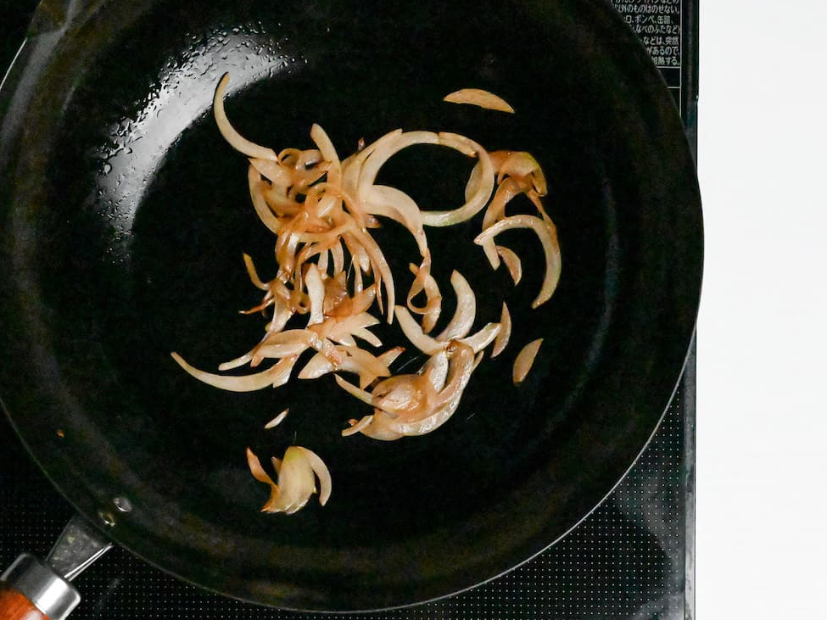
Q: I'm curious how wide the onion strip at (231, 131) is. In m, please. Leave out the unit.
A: 0.006
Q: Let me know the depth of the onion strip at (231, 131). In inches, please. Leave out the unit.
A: 16.1
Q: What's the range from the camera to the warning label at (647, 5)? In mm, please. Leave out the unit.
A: 416
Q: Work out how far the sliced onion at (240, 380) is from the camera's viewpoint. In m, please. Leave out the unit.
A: 0.407
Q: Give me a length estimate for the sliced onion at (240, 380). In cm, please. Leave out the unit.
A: 4.6
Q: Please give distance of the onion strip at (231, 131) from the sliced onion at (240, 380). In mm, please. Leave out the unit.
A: 100
